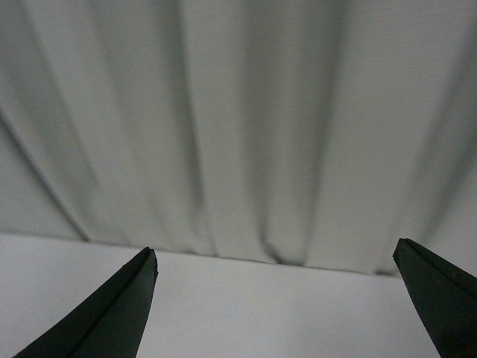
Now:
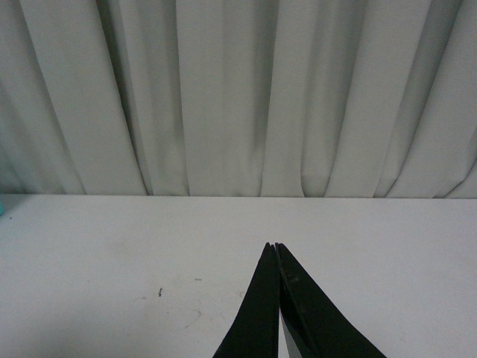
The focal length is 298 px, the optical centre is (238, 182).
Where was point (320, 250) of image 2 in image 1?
out of view
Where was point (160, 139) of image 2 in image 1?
[76, 185]
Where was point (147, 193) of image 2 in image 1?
[84, 240]
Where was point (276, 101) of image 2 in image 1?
[207, 153]
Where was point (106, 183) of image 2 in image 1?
[34, 226]
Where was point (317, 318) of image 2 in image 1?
on the gripper
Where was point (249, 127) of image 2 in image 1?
[180, 182]
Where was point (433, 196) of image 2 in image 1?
hidden
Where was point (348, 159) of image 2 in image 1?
[327, 231]
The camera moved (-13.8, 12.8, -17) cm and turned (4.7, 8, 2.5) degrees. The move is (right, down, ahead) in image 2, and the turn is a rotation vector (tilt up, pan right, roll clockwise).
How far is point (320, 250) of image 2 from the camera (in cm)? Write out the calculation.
In image 1: out of view, so can't triangulate
Depth by eye ≈ 48.3 cm
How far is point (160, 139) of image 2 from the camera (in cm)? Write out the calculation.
In image 1: (76, 185)
Lens distortion: small
Corrected for the turn = (76, 185) rotated by (-4.7, -8, -2.5) degrees = (17, 220)
Shift in x = 17 − 160 = -143 px
Pixels from centre = 17 − 238 = -221 px
Depth = (focal length × move right − pixels from centre × move ahead) ÷ shift = (298 × (-13.8) − (-221) × (-17)) ÷ (-143) = (-4112.4 − 3757) ÷ (-143) = -7869.4 ÷ (-143) = 55.0 cm
